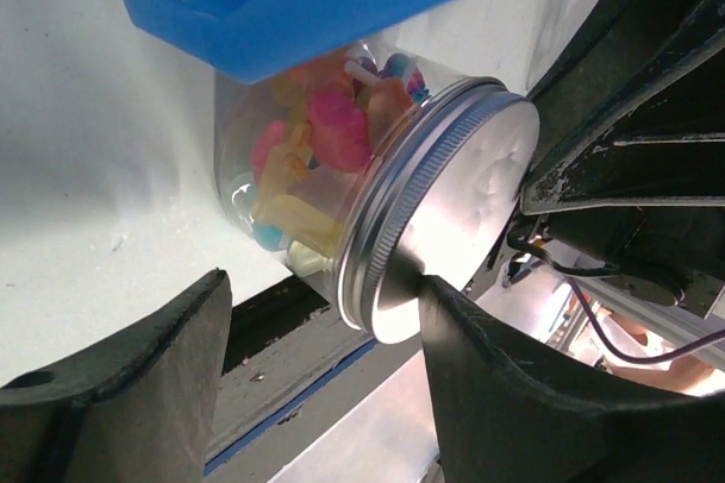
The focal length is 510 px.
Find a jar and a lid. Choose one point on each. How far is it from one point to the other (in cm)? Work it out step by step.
Jar: at (373, 145), depth ≈ 12.7 cm
Lid: at (436, 201), depth ≈ 12.6 cm
Gap in the image plane ≈ 2.1 cm
Depth gap = 12.7 - 12.6 = 0.1 cm
Total distance = sqrt(gap in the image plane^2 + depth gap^2) = sqrt(2.1^2 + 0.1^2) = 2.1 cm
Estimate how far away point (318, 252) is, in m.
0.133
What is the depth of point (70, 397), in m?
0.061
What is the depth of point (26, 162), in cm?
11.5
